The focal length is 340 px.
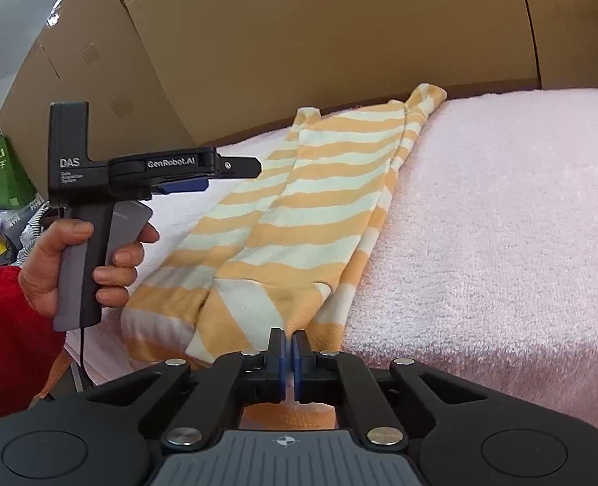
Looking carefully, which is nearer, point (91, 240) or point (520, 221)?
point (520, 221)

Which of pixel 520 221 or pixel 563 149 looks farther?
pixel 563 149

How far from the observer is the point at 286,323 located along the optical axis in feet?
0.532

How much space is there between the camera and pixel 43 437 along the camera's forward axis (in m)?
0.041

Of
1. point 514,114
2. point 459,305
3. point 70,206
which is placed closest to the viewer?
point 459,305

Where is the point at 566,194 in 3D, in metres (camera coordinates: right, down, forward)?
(0.184, -0.036, 0.181)

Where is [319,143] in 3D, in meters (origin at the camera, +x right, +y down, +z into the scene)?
(0.024, -0.115, 0.381)

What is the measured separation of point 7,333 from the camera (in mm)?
197

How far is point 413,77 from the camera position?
17.77 inches

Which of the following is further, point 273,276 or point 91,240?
point 91,240

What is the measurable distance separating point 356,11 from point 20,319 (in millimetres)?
544

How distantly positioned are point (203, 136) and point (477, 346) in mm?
647

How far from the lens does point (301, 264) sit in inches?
7.98

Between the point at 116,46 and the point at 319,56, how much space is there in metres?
0.459

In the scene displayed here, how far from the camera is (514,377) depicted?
0.121 meters

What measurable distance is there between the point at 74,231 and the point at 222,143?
1.547ft

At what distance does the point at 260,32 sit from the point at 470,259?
0.484 m

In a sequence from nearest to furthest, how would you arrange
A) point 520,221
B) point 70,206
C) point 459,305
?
1. point 459,305
2. point 520,221
3. point 70,206

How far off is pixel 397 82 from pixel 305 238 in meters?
0.368

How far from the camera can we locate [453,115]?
0.366 m

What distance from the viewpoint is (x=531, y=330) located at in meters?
0.124

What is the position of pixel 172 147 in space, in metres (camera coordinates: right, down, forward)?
(-0.291, -0.223, 0.731)

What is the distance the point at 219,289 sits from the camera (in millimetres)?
204
